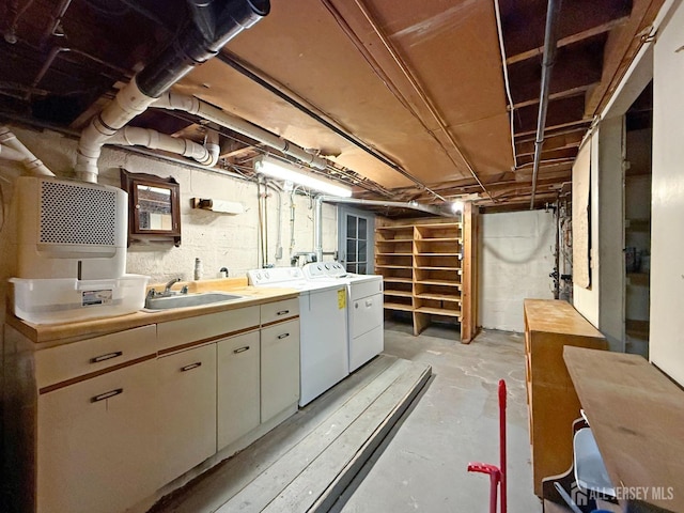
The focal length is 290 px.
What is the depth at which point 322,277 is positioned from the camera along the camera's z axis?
343cm

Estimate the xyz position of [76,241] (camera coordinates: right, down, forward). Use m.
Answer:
(-1.25, -0.07, 1.35)

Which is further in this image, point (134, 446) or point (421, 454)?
point (421, 454)

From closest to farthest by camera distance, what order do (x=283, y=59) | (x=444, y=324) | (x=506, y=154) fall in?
(x=283, y=59) < (x=506, y=154) < (x=444, y=324)

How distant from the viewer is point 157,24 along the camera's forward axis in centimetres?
110

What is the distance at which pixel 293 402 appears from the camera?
2.21 metres

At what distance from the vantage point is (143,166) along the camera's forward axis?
2.08 m

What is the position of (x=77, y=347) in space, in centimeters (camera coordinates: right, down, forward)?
(-112, 39, 121)

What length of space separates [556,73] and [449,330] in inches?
165

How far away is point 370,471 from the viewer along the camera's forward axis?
1752 millimetres

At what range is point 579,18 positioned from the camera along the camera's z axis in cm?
106

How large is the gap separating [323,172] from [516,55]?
1894 millimetres

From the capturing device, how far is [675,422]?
0.69m

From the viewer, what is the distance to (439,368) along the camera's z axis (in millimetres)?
3365

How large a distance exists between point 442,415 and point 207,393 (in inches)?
72.9

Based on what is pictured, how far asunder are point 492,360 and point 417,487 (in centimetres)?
245

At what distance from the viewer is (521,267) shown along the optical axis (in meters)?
4.67

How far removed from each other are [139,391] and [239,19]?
1.61m

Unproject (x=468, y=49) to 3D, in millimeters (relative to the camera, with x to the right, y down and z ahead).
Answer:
(492, -804, 1109)

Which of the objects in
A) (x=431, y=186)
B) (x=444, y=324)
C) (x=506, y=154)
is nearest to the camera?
(x=506, y=154)

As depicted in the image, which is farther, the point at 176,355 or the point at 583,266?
the point at 583,266

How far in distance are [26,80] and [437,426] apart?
3.25 meters

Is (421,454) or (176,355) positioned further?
(421,454)
